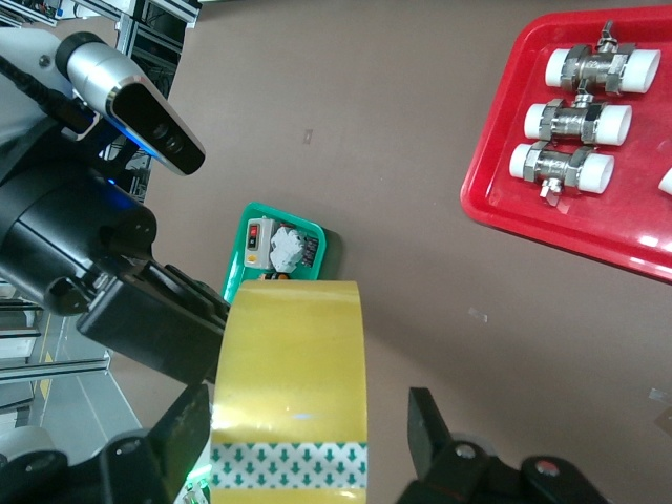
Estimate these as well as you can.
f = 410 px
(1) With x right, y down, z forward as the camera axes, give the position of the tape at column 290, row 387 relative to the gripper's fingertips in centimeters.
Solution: -0.8, -0.7, -0.4
